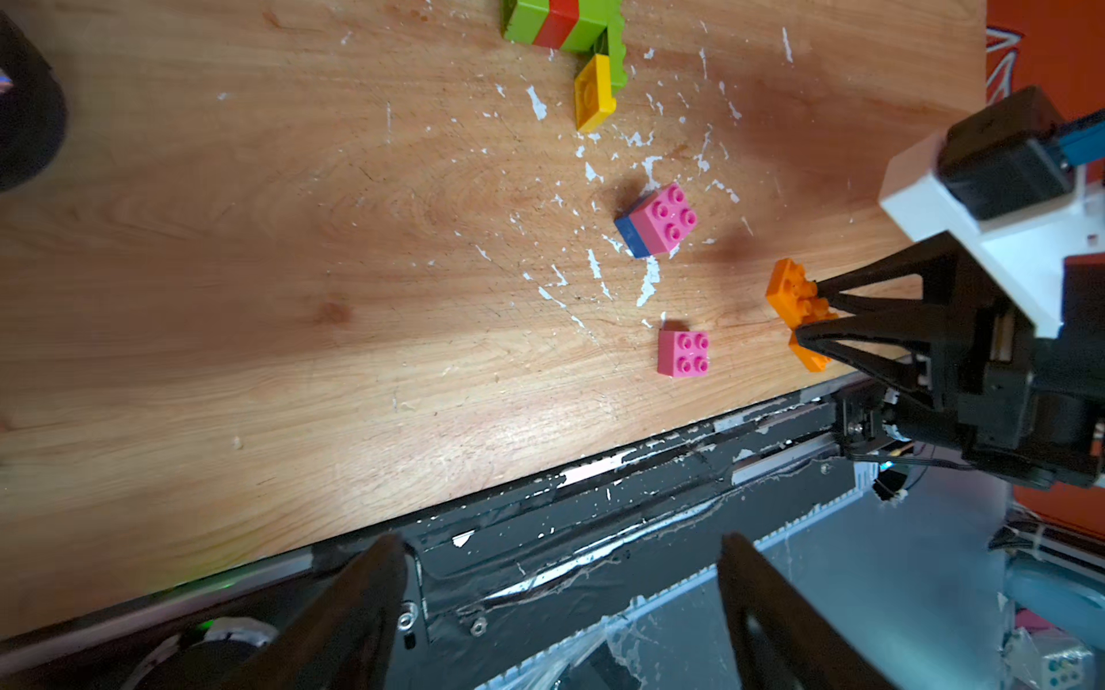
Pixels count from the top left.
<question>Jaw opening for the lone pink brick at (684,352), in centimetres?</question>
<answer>Approx. 3.7 cm</answer>
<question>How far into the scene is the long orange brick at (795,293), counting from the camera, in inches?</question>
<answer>Approx. 10.5 in</answer>
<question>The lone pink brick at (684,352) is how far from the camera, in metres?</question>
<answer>Approx. 0.285 m</answer>
